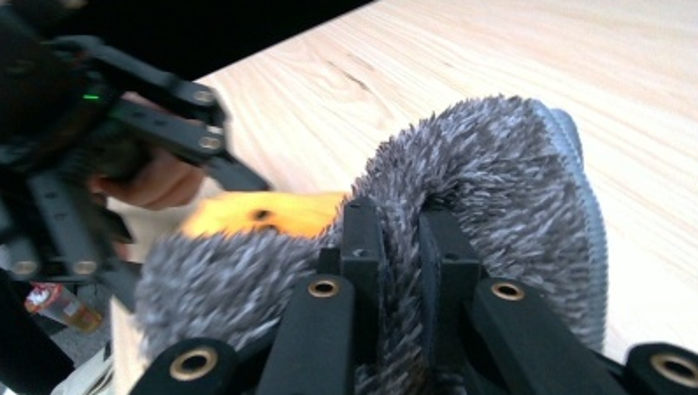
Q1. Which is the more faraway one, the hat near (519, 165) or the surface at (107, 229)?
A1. the surface at (107, 229)

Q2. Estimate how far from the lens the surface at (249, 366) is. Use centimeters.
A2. about 6.4 cm

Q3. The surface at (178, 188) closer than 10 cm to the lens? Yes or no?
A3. no

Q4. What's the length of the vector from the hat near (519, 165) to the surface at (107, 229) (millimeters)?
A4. about 162 mm

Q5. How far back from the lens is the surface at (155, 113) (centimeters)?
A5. about 16.5 cm

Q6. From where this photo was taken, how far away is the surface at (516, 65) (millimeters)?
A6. about 350 mm

